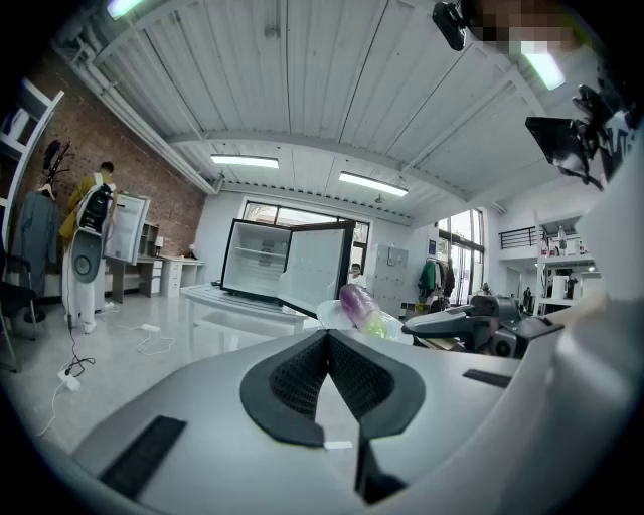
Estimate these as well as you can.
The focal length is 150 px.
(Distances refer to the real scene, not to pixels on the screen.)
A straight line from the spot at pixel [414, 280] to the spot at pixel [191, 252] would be 19.8 ft long.
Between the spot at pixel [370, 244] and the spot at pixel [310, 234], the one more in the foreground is the spot at pixel [310, 234].
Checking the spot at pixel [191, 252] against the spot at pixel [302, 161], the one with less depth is the spot at pixel [302, 161].
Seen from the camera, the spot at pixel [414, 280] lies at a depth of 12.8 ft.
